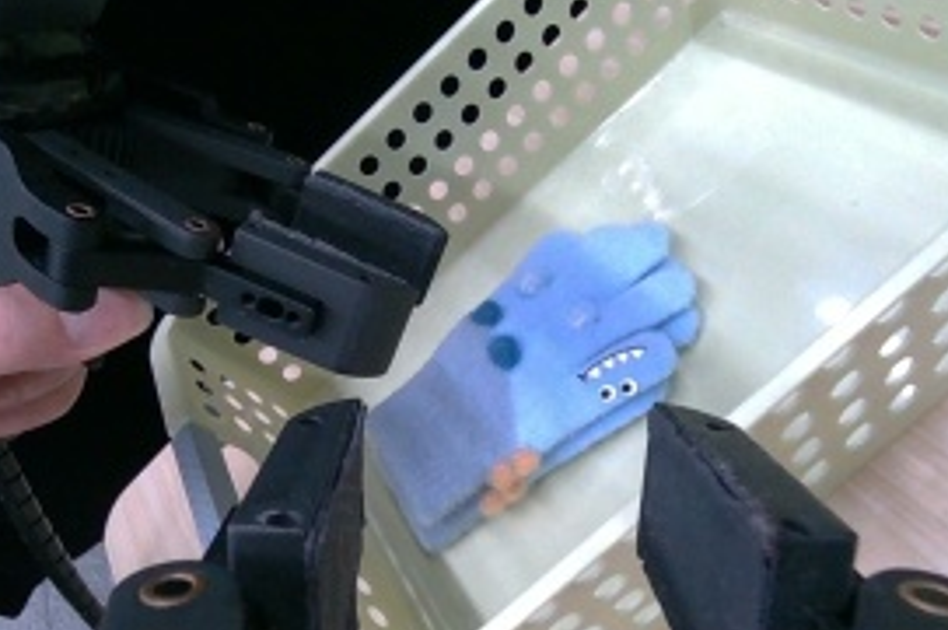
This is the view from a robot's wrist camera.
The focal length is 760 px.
Need the blue glove's length. I need it in inches.
5.1 in.
Along the viewing direction, how far away is the blue glove? I need it in inches.
10.7 in.
Please give distance of the basket seen at x=890, y=141 from the blue glove seen at x=550, y=365. I need it in inches.
5.5 in.
